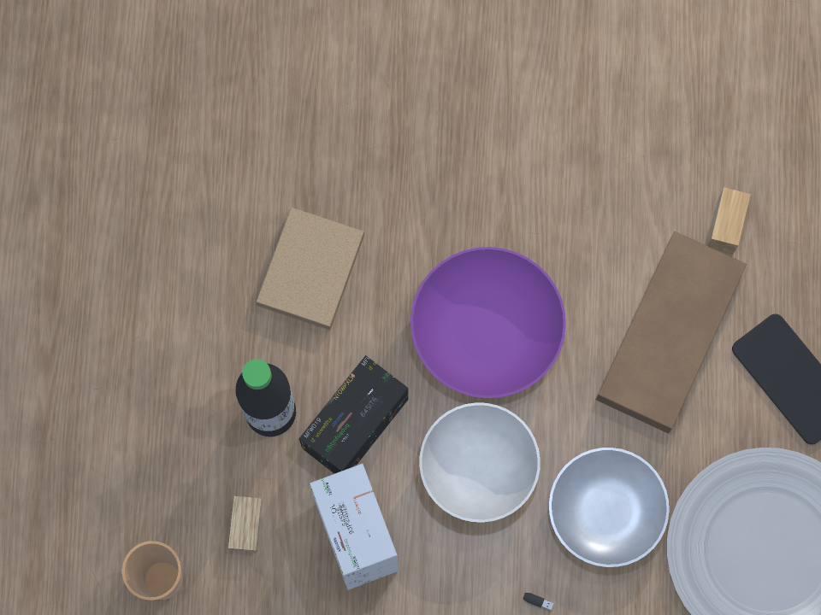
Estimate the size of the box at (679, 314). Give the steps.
Real size ≈ 22.3 cm
Edge pixels: (632, 416), (710, 248)
Size in pixels = √((710 − 632)² + (416 − 248)²) = 185 px
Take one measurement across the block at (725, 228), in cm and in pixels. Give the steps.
Real size ≈ 7.3 cm
Edge pixels: (721, 250), (735, 190)
Size in pixels = √((735 − 721)² + (250 − 190)²) = 62 px
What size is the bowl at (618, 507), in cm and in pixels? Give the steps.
Real size ≈ 13.7 cm
Edge pixels: (549, 507), (668, 507)
Size in pixels = 668 − 549 = 119 px
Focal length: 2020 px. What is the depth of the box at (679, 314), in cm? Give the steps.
Depth = focal length × real size / size in pixels = 2020 × 22.3 / 185 = 243.5 cm
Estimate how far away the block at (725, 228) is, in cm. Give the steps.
Depth = focal length × real size / size in pixels = 2020 × 7.3 / 62 = 237.8 cm
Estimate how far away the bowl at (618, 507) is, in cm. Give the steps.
Depth = focal length × real size / size in pixels = 2020 × 13.7 / 119 = 232.6 cm
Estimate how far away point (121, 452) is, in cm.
236.5
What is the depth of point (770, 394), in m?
2.37
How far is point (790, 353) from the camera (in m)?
2.38
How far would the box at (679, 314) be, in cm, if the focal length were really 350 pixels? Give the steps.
Depth = focal length × real size / size in pixels = 350 × 22.3 / 185 = 42.2 cm
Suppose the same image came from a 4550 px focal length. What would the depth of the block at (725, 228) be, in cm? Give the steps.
Depth = focal length × real size / size in pixels = 4550 × 7.3 / 62 = 535.7 cm
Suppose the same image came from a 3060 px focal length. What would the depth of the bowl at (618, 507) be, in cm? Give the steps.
Depth = focal length × real size / size in pixels = 3060 × 13.7 / 119 = 352.3 cm
